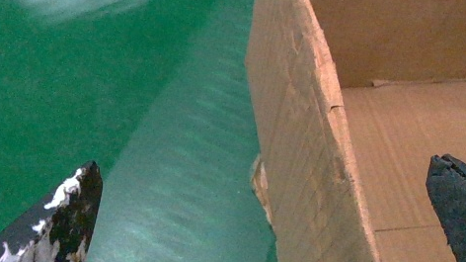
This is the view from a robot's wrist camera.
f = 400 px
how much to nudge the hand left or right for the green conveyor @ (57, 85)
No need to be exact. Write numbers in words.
One hundred ninety-three millimetres to the left.

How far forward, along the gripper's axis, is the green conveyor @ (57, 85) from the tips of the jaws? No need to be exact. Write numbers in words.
Two hundred eighty-three millimetres.

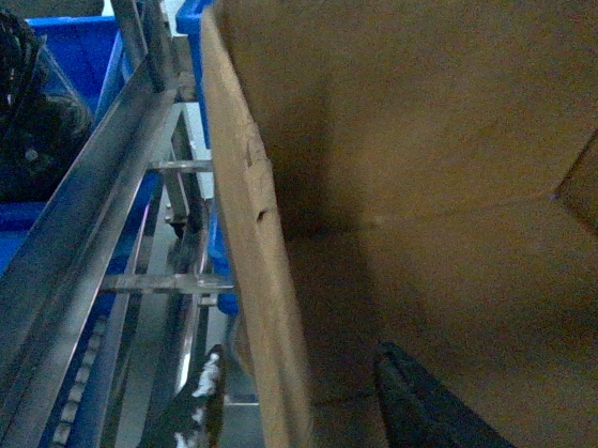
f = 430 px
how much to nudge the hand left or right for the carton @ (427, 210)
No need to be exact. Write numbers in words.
One hundred thirty-six millimetres to the right.

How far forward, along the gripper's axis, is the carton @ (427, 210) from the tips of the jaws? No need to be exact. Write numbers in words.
Two hundred seventy-seven millimetres.

